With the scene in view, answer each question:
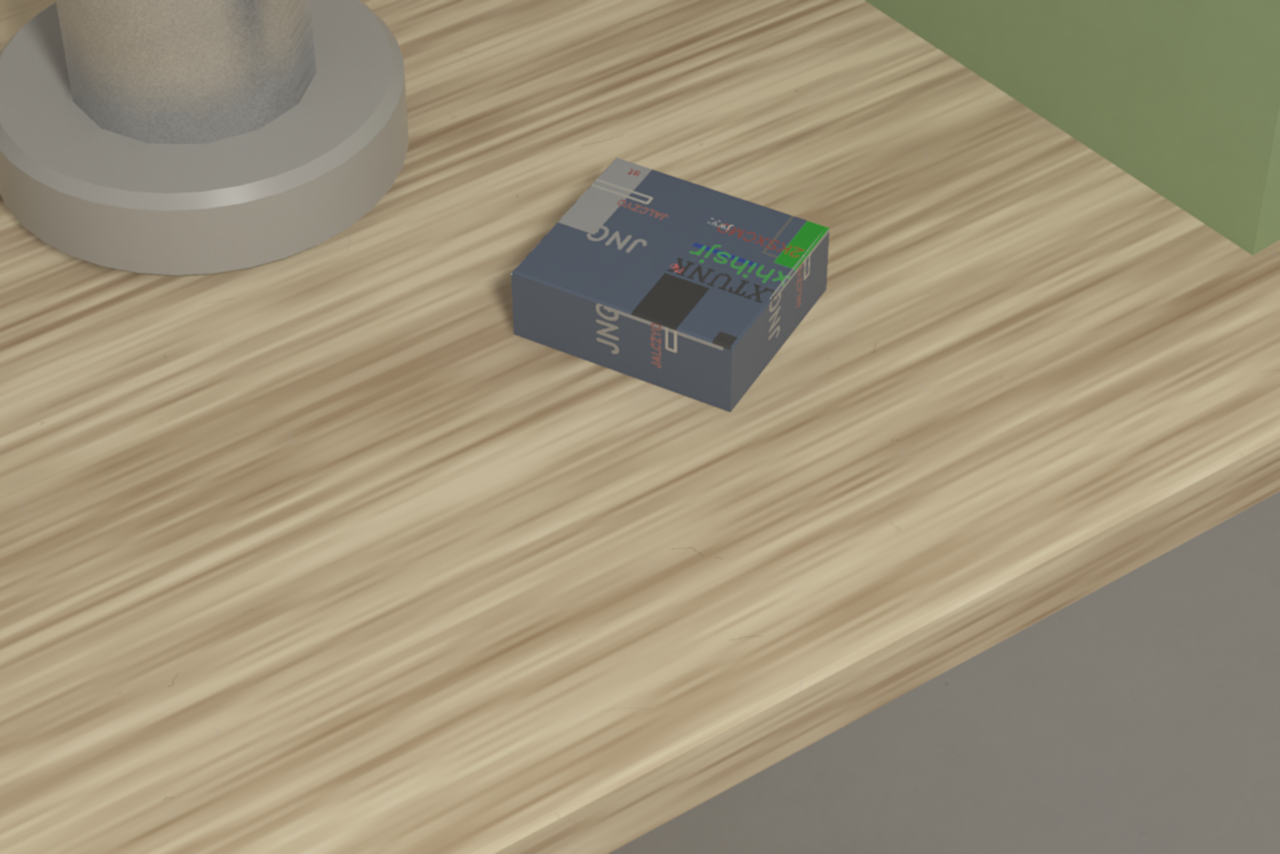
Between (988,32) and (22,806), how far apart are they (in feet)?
1.47

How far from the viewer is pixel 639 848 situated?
5.902ft

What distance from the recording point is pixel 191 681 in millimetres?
828

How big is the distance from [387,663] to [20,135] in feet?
0.82

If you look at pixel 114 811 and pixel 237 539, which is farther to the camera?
pixel 237 539

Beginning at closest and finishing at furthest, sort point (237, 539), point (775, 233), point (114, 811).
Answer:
point (114, 811) < point (237, 539) < point (775, 233)

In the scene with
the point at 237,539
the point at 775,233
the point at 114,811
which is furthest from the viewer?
the point at 775,233

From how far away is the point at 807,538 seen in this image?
0.87 meters

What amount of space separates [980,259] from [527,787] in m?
0.27

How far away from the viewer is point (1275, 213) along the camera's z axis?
0.96 metres

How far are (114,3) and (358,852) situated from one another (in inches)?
11.91

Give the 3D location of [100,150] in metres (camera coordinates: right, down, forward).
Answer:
(-0.179, -0.092, 0.956)

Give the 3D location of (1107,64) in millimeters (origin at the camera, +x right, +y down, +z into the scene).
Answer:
(159, -124, 985)

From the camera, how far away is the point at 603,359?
0.92m

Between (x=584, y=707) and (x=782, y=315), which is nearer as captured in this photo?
(x=584, y=707)

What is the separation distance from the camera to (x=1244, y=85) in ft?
3.07

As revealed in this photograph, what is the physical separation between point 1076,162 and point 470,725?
1.077ft

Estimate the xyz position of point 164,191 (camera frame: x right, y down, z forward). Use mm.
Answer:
(-155, -77, 939)

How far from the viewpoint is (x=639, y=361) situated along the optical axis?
3.006 ft

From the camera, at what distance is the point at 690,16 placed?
1073 millimetres

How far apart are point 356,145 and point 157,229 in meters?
0.07

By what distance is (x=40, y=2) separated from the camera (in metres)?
1.08

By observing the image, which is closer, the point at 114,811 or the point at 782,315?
the point at 114,811
